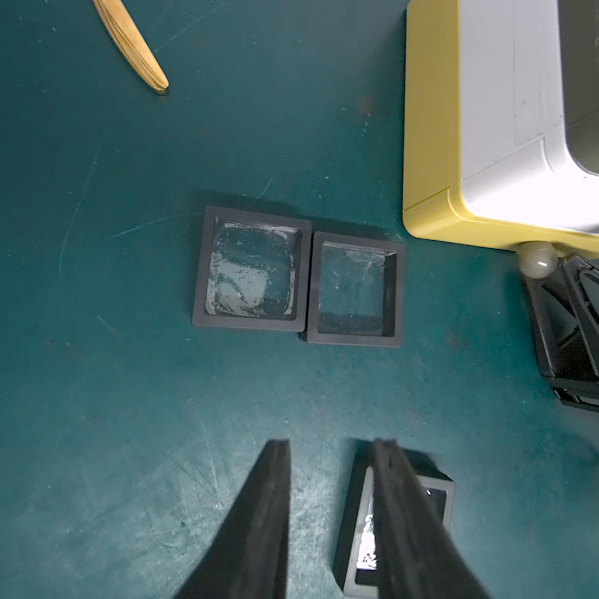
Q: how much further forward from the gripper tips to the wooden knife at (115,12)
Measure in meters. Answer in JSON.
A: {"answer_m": 0.220}
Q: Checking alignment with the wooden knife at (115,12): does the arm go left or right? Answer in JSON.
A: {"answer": "left"}
